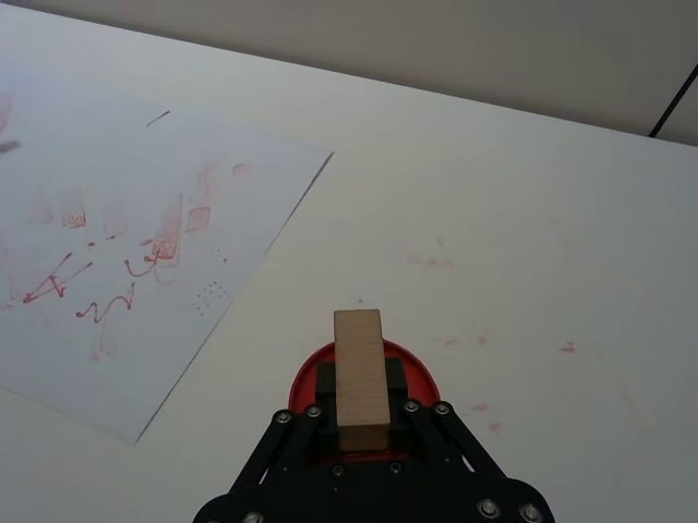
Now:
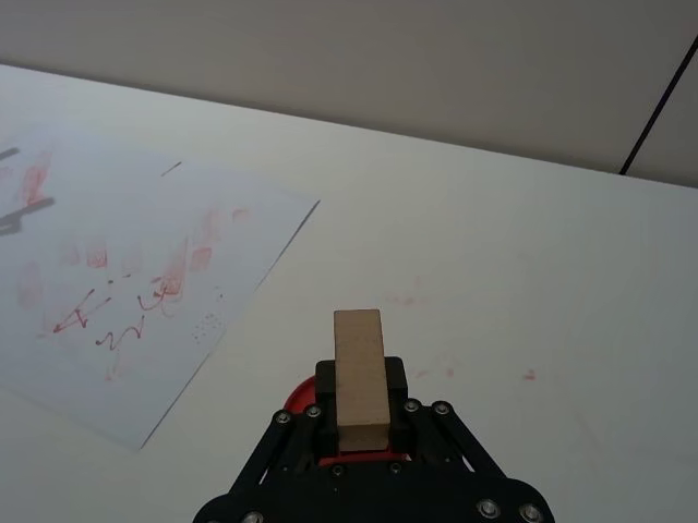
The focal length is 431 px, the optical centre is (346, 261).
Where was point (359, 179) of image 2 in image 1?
[373, 135]
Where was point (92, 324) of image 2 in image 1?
[70, 292]
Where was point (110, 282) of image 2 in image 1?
[91, 245]
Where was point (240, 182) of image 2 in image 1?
[239, 135]
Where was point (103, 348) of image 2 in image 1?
[85, 320]
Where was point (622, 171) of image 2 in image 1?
[652, 134]
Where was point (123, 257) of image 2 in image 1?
[106, 216]
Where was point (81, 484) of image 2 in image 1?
[65, 484]
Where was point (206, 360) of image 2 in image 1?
[212, 334]
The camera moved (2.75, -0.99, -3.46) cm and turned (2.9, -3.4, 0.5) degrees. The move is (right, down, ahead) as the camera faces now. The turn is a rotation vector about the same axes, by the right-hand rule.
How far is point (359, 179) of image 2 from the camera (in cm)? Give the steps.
Same point in image 1: (373, 135)
Lens distortion: small
Without the rotation = (373, 135) rotated by (-2.9, 3.4, -0.5) degrees = (397, 157)
Parallax in x = 397 - 359 = 38 px
Pixels from centre = 397 - 346 = 51 px
Depth = (focal length · move right - pixels from centre · move ahead) / parallax = (431 · 2.75 - 51 · (-3.46)) / 38 = (1185.25 - (-176.46)) / 38 = 1361.71 / 38 = 35.8 cm
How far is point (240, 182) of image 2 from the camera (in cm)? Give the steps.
Same point in image 1: (239, 135)
Lens distortion: small
Without the rotation = (239, 135) rotated by (-2.9, 3.4, -0.5) degrees = (266, 161)
Parallax in x = 266 - 240 = 26 px
Pixels from centre = 266 - 346 = -80 px
Depth = (focal length · move right - pixels from centre · move ahead) / parallax = (431 · 2.75 - (-80) · (-3.46)) / 26 = (1185.25 - 276.8) / 26 = 908.45 / 26 = 34.9 cm
